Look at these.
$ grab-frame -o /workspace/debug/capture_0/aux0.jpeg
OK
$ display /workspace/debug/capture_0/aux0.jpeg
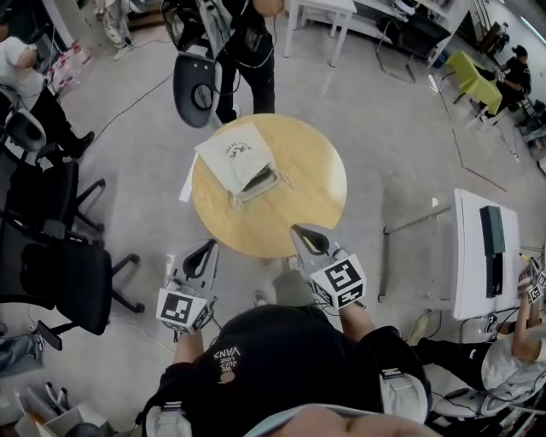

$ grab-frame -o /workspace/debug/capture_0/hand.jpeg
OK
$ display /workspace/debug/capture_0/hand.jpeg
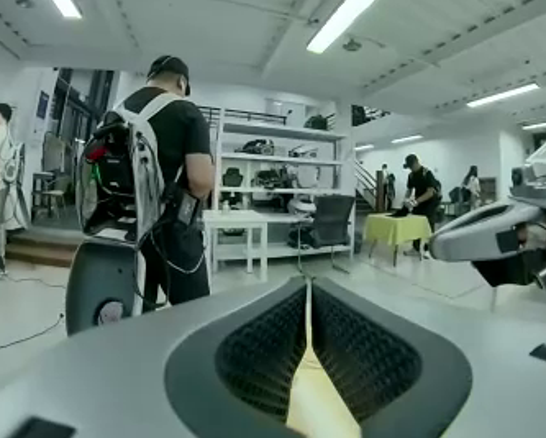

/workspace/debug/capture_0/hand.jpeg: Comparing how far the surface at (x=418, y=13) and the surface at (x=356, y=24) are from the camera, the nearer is the surface at (x=418, y=13).
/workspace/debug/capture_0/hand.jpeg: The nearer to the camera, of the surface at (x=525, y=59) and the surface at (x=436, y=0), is the surface at (x=436, y=0).
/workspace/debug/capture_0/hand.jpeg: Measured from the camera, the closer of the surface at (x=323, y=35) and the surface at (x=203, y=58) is the surface at (x=323, y=35).
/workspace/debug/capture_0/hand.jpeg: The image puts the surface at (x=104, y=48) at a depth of 2.69 metres.
